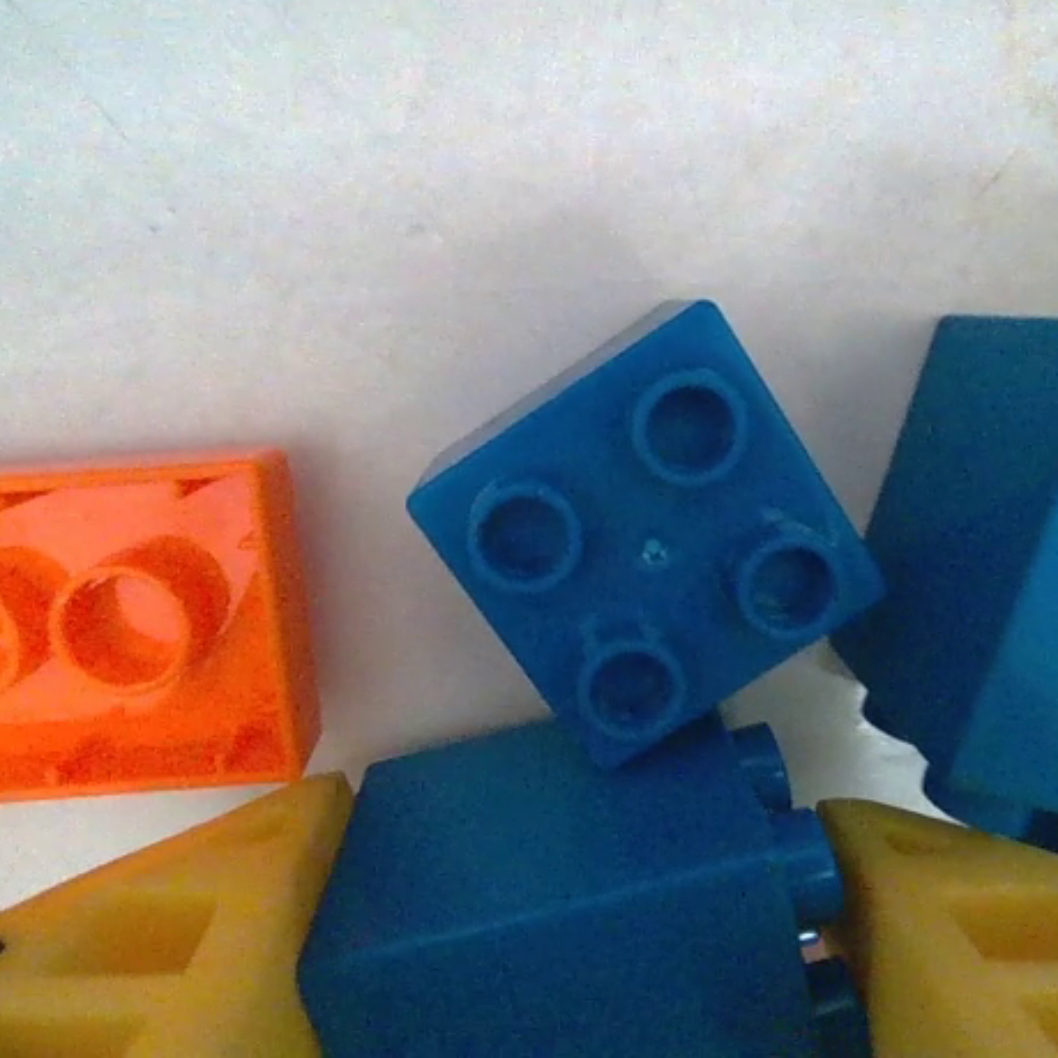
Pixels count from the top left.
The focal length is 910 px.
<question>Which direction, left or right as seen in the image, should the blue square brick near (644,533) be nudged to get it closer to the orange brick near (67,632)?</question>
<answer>left</answer>
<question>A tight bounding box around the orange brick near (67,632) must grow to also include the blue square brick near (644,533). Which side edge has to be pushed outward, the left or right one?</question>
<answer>right</answer>
